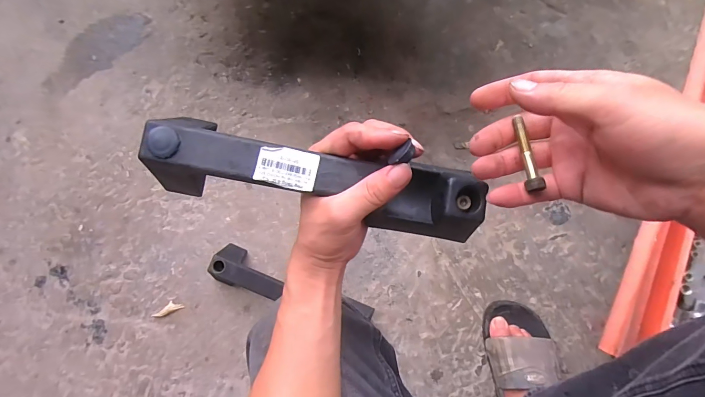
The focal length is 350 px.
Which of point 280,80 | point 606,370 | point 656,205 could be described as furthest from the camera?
point 280,80

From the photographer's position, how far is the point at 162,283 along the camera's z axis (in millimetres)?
638

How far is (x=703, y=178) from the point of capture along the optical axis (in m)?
0.18

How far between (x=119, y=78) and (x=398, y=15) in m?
0.56

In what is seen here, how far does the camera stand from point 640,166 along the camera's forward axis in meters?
0.20

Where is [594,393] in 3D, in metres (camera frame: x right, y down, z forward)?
(0.291, 0.235, 0.425)

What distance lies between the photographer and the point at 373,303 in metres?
0.62

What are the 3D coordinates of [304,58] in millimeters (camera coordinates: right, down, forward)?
(-92, -267, 675)

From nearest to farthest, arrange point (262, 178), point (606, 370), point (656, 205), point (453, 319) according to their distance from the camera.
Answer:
point (656, 205) < point (262, 178) < point (606, 370) < point (453, 319)

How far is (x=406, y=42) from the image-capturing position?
0.67m

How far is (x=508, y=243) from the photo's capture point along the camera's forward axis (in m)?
0.62

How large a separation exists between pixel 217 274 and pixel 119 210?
25.3 centimetres

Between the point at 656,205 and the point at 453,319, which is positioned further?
the point at 453,319

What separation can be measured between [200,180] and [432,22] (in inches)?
21.91

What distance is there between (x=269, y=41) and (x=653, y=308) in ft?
2.44

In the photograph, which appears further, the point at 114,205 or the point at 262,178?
the point at 114,205

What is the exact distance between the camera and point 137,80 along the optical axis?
2.283 ft

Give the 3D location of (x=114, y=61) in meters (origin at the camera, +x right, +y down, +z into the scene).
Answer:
(-0.473, -0.273, 0.702)

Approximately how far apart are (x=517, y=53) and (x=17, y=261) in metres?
1.01

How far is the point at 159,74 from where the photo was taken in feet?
2.29

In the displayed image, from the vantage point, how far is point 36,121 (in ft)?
2.28

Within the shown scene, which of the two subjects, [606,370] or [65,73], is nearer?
[606,370]

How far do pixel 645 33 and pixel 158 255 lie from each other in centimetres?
97.7
